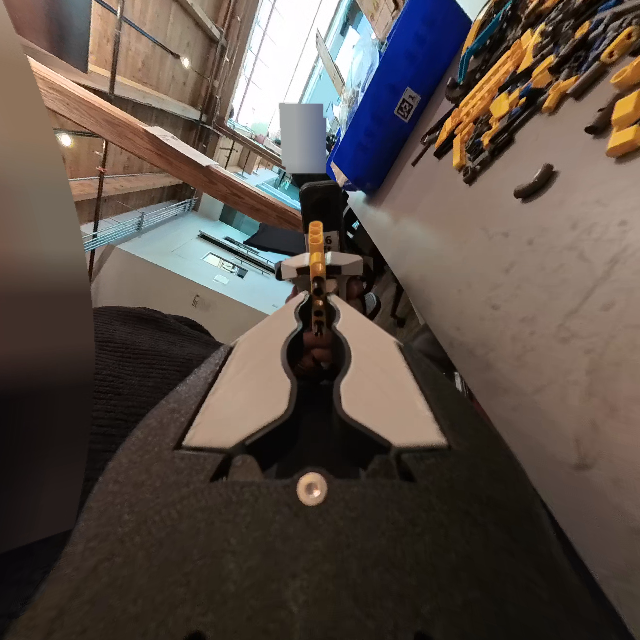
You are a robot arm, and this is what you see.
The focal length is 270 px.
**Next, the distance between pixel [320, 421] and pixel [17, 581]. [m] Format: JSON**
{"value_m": 0.204}

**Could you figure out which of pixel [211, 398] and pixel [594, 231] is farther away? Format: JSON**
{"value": "pixel [594, 231]"}

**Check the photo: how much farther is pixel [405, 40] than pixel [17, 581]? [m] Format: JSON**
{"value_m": 0.275}

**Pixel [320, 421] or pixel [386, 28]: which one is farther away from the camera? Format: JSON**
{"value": "pixel [386, 28]"}

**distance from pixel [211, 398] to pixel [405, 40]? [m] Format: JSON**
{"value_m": 0.584}

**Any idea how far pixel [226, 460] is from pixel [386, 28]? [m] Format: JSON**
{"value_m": 1.548}

